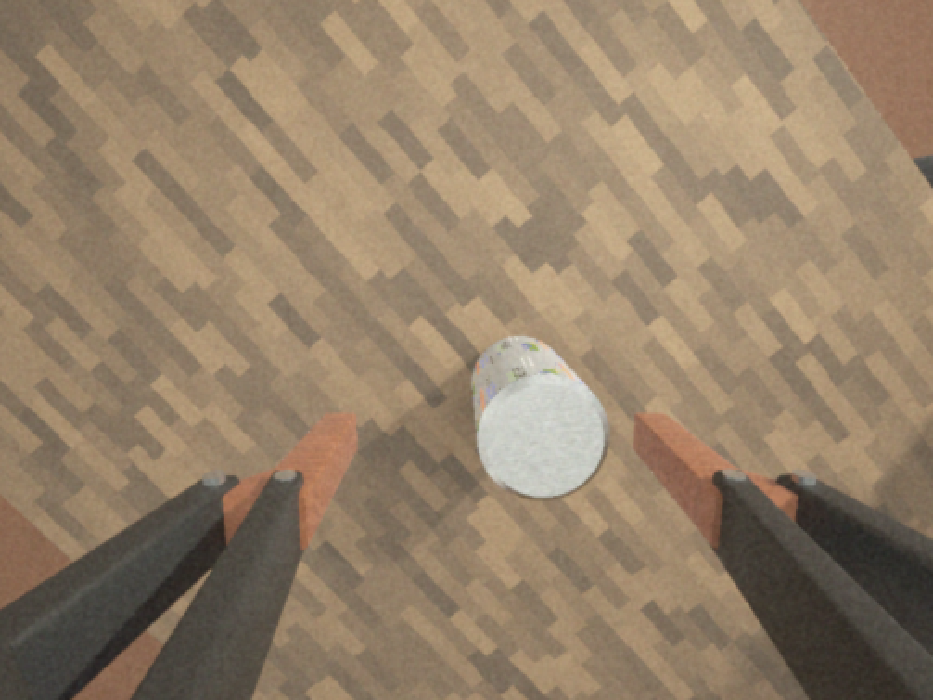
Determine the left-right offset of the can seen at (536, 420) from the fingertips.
right 2.6 cm
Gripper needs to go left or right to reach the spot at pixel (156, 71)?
left
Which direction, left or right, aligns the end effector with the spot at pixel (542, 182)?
right
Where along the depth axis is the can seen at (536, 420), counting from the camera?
about 25.7 cm
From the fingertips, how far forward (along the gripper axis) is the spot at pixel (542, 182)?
about 21.5 cm
